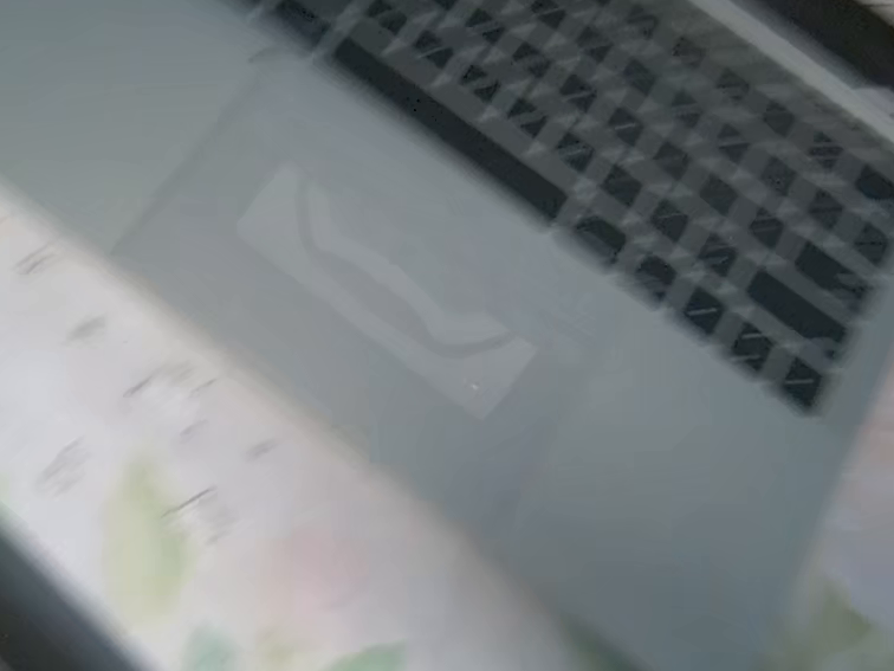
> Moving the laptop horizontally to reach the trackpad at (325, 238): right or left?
left
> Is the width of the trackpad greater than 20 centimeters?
No.
